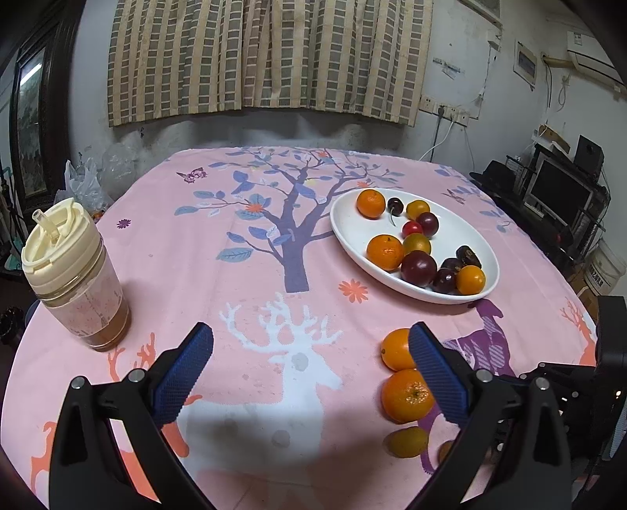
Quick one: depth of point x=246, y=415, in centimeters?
Looks like 14.4 cm.
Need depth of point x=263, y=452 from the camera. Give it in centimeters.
Estimated at 12.4 cm.
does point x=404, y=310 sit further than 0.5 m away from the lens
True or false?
false
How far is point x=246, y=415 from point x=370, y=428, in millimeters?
That's roughly 93 mm.
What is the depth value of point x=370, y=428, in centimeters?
Approximately 14.4 cm.
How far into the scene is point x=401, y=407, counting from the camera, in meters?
Looks like 0.137 m.
